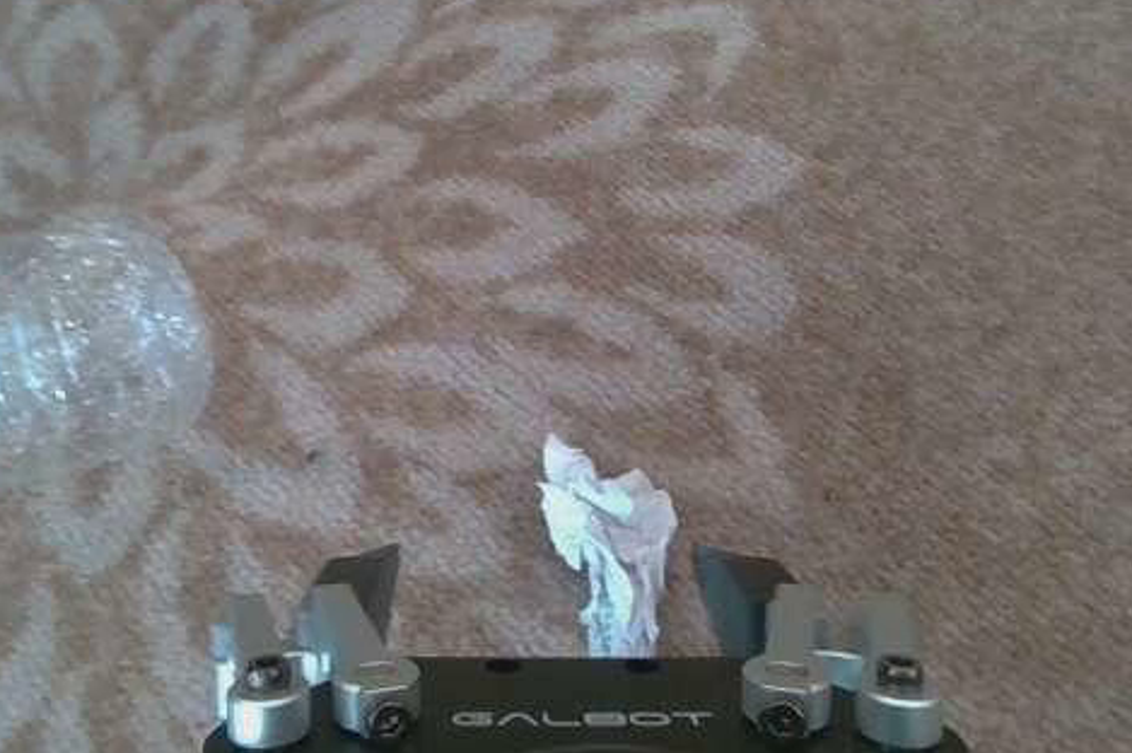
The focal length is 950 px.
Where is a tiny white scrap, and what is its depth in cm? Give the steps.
Location: (607, 532)
Opposite edges: (552, 543), (667, 554)
Apparent span = √((667 - 552)² + (554 - 543)²) = 116 px
Actual span ≈ 2.8 cm
Depth = focal length × actual span / apparent span = 950 × 2.8 / 116 = 22.9 cm
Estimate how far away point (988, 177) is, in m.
0.28
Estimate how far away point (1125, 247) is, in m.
0.27
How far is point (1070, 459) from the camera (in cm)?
24.1
